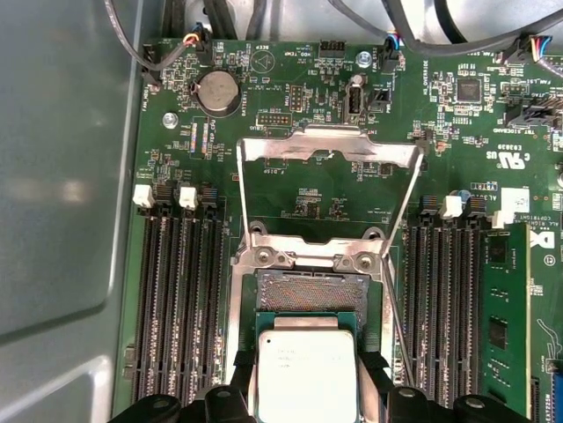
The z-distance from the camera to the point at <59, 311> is 12.6 cm.
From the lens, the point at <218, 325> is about 16.3 cm away.
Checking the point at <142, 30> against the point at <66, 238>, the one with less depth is the point at <66, 238>.
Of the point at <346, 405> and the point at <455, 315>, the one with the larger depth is the point at <455, 315>.
